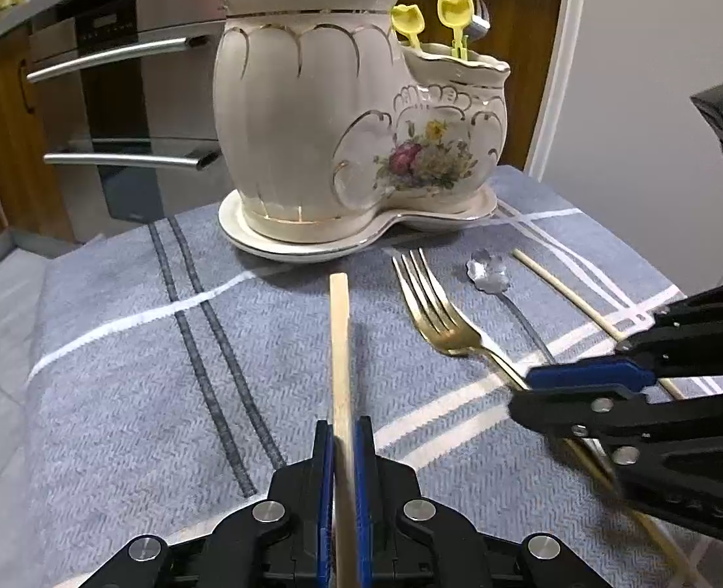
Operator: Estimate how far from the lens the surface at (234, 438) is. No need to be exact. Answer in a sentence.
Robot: That's 6 inches.
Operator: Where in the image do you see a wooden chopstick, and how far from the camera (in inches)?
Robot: (341, 348), 6 inches
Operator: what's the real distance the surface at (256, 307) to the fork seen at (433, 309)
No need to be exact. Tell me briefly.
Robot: About 4 inches.
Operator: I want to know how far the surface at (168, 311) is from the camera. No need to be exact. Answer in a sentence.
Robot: That's 7 inches.
